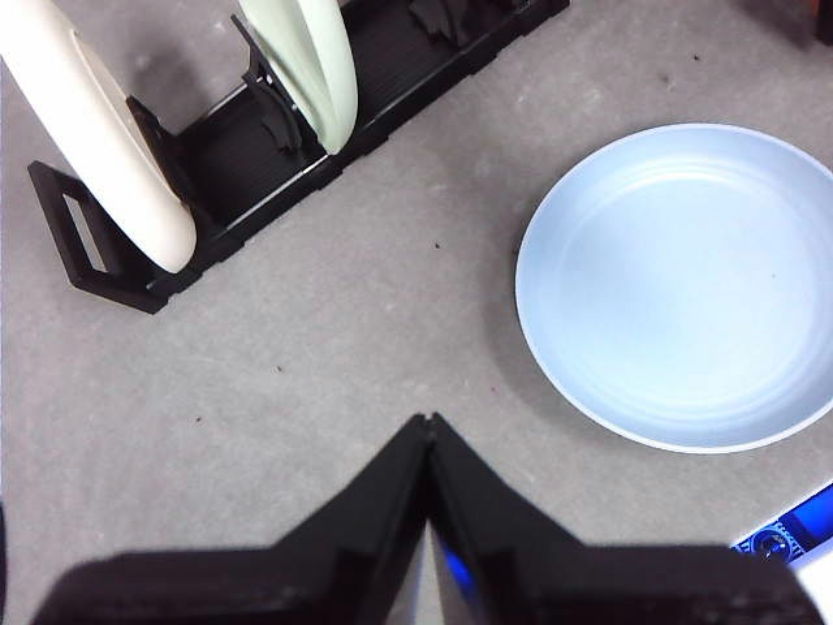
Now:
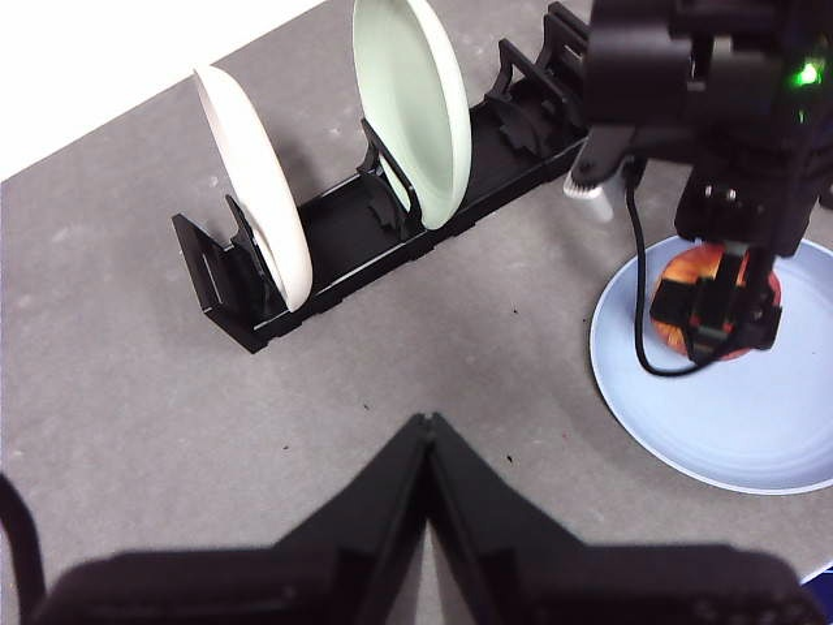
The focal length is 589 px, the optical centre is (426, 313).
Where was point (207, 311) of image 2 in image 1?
[76, 284]
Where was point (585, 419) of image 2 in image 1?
[514, 370]
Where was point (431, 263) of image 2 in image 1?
[341, 191]
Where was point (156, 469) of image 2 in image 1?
[69, 449]
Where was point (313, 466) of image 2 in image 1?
[229, 438]
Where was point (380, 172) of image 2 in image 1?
[270, 80]
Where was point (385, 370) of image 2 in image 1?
[298, 325]
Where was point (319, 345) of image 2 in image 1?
[224, 300]
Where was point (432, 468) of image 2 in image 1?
on the gripper
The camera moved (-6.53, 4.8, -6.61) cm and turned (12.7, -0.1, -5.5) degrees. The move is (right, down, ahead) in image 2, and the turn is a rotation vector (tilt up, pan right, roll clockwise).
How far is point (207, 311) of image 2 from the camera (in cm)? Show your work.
Match in image 1: (76, 284)
Lens distortion: small
Without the rotation = (76, 284) rotated by (-12.7, 0.1, 5.5) degrees = (73, 381)
Disparity in x = 73 − 207 = -134 px
Pixels from centre = 73 − 426 = -353 px
Depth = (focal length × move right − pixels from centre × move ahead) ÷ disparity = (589 × (-6.53) − (-353) × (-6.61)) ÷ (-134) = (-3846.17 − 2333.33) ÷ (-134) = -6179.5 ÷ (-134) = 46.1 cm
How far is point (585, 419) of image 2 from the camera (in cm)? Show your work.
Match in image 1: (514, 370)
Lens distortion: small
Without the rotation = (514, 370) rotated by (-12.7, 0.1, 5.5) degrees = (507, 516)
Disparity in y = 516 − 419 = 97 px
Pixels from centre = 516 − 313 = 203 px
Depth = (focal length × move down − pixels from centre × move ahead) ÷ disparity = (589 × 4.8 − 203 × (-6.61)) ÷ 97 = (2827.2 − (-1341.83)) ÷ 97 = 4169.03 ÷ 97 = 43.0 cm
